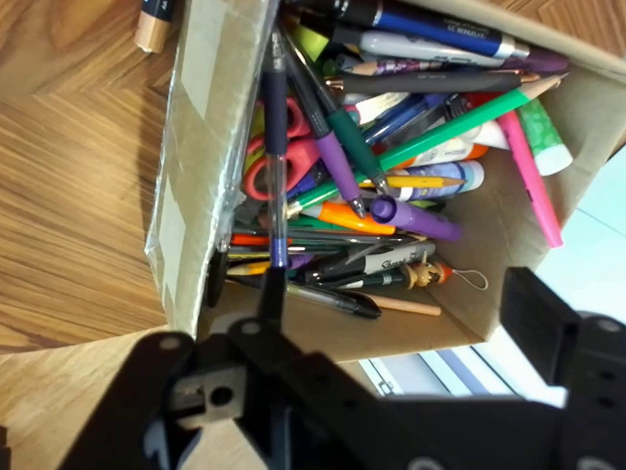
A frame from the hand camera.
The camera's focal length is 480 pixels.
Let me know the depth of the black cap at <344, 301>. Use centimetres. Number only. 33.3
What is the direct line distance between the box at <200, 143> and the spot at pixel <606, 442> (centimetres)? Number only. 17.1
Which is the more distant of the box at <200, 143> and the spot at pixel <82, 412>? spot at pixel <82, 412>
